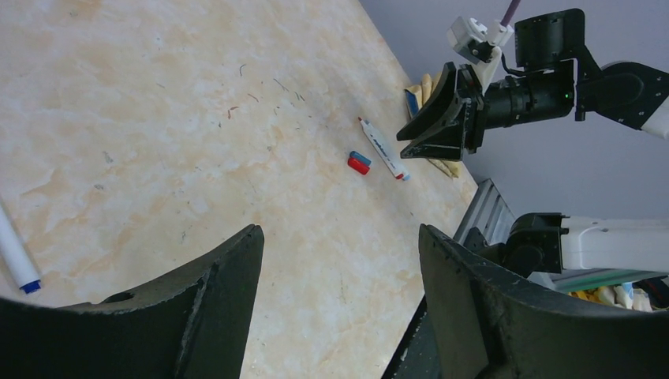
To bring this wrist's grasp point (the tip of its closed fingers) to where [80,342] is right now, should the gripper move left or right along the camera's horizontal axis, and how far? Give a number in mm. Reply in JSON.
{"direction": "left", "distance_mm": 38}

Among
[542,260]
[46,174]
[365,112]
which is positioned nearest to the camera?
[46,174]

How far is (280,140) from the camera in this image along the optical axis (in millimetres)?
390

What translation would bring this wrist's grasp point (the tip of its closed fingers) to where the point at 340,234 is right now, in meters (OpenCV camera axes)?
(0.000, 0.032, 0.246)

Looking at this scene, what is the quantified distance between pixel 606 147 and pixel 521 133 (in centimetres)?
15.0

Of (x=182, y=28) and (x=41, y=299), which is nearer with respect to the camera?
(x=41, y=299)

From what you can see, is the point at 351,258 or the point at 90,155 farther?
the point at 351,258

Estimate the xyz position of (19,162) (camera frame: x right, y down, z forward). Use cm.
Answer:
(-21.0, -1.8, 22.1)

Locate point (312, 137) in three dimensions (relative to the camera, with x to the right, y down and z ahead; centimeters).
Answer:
(-3.4, -6.5, 43.0)

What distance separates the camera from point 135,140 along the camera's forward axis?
27.7 cm

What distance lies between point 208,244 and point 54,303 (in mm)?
105

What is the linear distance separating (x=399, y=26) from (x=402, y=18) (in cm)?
1.7

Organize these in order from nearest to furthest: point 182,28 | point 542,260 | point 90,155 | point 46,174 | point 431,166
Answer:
point 46,174 < point 90,155 < point 182,28 < point 542,260 < point 431,166

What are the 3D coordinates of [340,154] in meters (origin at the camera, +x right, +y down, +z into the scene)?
(0.000, -0.047, 0.455)

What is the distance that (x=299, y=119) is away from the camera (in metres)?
0.43

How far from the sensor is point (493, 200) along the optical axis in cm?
75.0

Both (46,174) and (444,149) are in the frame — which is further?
(444,149)

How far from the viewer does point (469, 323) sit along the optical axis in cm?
8.8

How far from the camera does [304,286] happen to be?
33.4cm

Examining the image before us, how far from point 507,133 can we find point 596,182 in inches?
7.76

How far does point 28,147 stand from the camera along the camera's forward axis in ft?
0.74

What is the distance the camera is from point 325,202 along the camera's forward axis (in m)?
0.40

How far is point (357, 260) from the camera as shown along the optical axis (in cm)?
39.7

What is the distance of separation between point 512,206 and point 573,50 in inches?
18.96

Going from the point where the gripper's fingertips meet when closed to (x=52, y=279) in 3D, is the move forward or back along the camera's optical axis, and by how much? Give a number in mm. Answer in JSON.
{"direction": "forward", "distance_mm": 60}

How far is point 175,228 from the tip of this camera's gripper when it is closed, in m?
0.18

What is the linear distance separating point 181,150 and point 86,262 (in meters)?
0.12
